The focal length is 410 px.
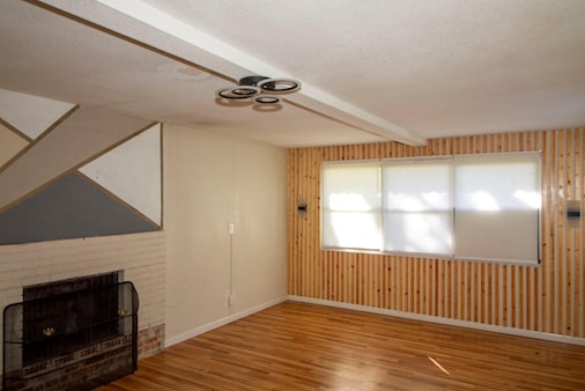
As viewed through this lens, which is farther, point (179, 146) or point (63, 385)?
point (179, 146)

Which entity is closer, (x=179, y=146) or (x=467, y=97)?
(x=467, y=97)

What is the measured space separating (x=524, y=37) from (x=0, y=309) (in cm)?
419

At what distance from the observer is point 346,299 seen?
6461mm

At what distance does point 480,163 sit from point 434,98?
2340mm

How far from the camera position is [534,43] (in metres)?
2.20

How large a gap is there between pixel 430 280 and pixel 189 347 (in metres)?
3.36

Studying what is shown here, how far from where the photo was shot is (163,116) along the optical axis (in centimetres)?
433

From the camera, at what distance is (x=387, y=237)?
6.09 metres

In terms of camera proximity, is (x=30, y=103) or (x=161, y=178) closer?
(x=30, y=103)

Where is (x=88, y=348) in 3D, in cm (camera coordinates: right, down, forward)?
(-193, 145, 388)

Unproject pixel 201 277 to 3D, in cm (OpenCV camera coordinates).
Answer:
(-117, 105, 527)

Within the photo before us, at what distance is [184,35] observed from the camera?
201 centimetres

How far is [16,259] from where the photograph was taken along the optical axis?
3.47 meters

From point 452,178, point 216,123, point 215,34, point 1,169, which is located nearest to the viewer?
point 215,34

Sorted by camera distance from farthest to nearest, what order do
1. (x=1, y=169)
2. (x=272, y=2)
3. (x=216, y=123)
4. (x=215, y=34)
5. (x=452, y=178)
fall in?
1. (x=452, y=178)
2. (x=216, y=123)
3. (x=1, y=169)
4. (x=215, y=34)
5. (x=272, y=2)

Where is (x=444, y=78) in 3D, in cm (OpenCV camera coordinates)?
(108, -83, 285)

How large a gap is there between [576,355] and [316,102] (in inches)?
161

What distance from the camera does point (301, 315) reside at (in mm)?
6094

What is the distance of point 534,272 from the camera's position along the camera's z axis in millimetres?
5017

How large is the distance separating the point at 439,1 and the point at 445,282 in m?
4.63

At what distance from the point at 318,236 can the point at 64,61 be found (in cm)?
477

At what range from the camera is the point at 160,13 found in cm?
188
